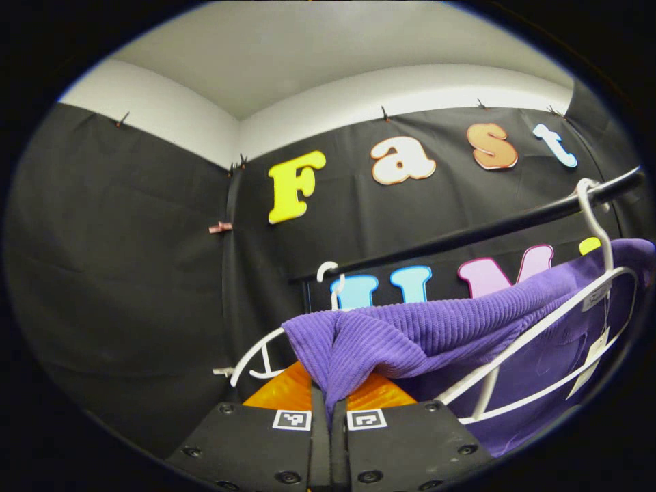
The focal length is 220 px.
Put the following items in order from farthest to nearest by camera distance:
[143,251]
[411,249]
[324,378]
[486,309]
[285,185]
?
1. [285,185]
2. [143,251]
3. [411,249]
4. [486,309]
5. [324,378]

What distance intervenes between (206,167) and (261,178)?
0.355 meters

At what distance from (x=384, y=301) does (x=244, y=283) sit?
0.585 meters

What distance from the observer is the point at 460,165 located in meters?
0.646

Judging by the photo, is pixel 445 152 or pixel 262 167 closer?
pixel 445 152

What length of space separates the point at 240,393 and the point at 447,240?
3.370 ft

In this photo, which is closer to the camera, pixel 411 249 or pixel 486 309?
pixel 486 309

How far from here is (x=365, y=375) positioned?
90 mm

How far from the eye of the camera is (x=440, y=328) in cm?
10.9

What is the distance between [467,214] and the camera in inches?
23.47

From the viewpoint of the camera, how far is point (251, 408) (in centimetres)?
6.1

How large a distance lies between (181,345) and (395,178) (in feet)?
3.557

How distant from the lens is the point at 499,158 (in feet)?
1.890

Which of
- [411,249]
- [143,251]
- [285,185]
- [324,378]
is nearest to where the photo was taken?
[324,378]

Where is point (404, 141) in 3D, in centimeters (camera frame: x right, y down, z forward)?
(32.0, -49.4, 77.6)

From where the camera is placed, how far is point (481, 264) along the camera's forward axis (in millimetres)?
528

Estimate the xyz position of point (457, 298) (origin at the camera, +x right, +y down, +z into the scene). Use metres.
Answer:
(0.374, 0.169, 0.535)

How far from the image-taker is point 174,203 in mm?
788

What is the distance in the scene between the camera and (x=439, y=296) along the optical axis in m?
0.560

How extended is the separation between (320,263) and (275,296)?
0.756ft

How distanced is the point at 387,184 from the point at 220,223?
2.658 feet

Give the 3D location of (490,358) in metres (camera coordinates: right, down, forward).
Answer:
(0.118, 0.091, 0.104)
